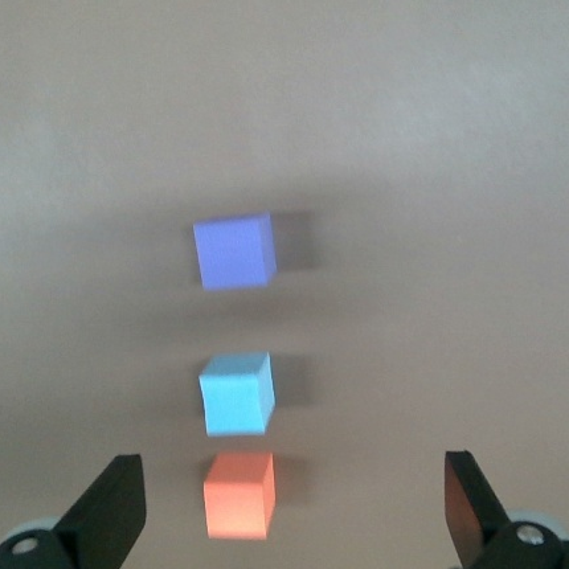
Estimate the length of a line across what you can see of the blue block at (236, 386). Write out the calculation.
Real span ≈ 8.3 cm
Edges: (234, 355), (241, 434)
Span in the image = sqrt((241 - 234)^2 + (434 - 355)^2) = 79 px
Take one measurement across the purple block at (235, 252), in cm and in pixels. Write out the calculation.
Real span ≈ 6.4 cm
Edges: (231, 218), (241, 289)
Span in the image = sqrt((241 - 231)^2 + (289 - 218)^2) = 72 px
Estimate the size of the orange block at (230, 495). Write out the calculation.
Real span ≈ 7.8 cm
Edges: (203, 495), (275, 495)
Span in the image = 275 - 203 = 72 px
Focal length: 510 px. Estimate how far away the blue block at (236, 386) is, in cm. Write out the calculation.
Distance = focal length * real span / span in the image = 510 * 8.3 / 79 = 53.6 cm
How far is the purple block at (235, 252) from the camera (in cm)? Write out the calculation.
Distance = focal length * real span / span in the image = 510 * 6.4 / 72 = 45.3 cm
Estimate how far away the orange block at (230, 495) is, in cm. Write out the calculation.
Distance = focal length * real span / span in the image = 510 * 7.8 / 72 = 55.2 cm
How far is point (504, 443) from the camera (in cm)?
55.2
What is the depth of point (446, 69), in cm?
46.7
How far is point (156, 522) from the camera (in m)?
0.611
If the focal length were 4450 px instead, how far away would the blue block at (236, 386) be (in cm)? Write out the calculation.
Distance = focal length * real span / span in the image = 4450 * 8.3 / 79 = 467.5 cm
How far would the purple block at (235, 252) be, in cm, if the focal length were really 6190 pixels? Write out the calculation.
Distance = focal length * real span / span in the image = 6190 * 6.4 / 72 = 550.2 cm
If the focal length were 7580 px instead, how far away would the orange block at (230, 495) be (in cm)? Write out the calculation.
Distance = focal length * real span / span in the image = 7580 * 7.8 / 72 = 821.2 cm
